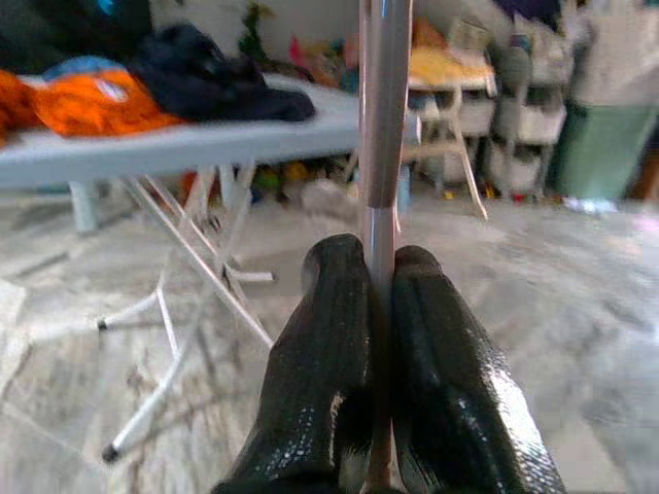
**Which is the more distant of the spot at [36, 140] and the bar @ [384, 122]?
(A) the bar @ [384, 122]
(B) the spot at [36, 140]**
B

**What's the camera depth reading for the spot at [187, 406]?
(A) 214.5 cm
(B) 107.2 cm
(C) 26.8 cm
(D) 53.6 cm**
B

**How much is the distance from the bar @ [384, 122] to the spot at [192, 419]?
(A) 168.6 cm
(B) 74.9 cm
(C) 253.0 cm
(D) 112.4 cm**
D

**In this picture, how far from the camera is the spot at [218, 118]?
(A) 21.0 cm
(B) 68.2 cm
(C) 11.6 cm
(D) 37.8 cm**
B

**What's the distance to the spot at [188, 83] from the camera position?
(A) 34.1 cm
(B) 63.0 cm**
B

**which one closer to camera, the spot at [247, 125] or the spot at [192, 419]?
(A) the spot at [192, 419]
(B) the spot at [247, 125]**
B

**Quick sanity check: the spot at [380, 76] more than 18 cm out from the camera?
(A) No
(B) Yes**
A

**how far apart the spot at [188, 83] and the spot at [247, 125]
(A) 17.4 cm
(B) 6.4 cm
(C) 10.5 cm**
C

